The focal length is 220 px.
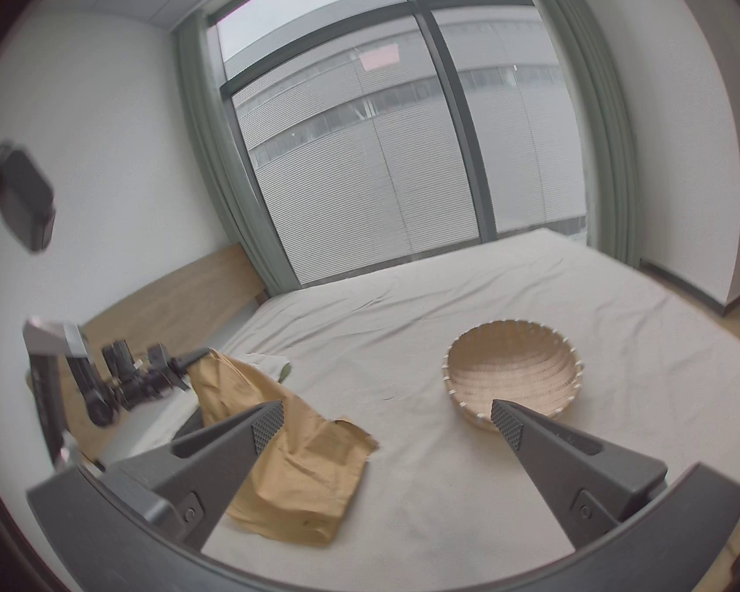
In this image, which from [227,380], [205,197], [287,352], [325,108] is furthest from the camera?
[205,197]

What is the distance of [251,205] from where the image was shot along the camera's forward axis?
4.391 ft

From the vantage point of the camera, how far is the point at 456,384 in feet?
1.440

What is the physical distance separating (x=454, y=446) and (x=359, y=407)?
0.245 metres

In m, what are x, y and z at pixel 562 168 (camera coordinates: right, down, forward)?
(1.128, -0.755, 0.943)

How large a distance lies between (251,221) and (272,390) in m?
1.311

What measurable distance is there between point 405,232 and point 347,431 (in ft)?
4.031

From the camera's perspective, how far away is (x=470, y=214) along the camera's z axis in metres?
1.293

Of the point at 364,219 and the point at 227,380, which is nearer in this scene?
the point at 227,380

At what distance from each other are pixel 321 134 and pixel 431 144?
0.691 m

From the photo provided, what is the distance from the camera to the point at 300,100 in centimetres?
114.7

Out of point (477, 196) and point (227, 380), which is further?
point (477, 196)

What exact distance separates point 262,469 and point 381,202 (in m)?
1.389

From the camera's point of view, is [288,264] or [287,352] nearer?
[287,352]

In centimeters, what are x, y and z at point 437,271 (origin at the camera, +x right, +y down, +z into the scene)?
(33.0, -12.1, 107.9)

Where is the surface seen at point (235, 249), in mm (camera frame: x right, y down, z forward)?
(-951, -323, 1455)

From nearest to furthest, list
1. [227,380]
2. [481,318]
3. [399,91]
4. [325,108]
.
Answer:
[227,380]
[481,318]
[399,91]
[325,108]

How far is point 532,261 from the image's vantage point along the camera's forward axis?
82.1 cm

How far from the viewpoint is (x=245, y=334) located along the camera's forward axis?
1.184 m

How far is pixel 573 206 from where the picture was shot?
1019mm

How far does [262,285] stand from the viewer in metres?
1.619

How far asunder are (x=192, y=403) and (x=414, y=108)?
1.842 metres

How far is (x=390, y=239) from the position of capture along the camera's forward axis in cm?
144.3
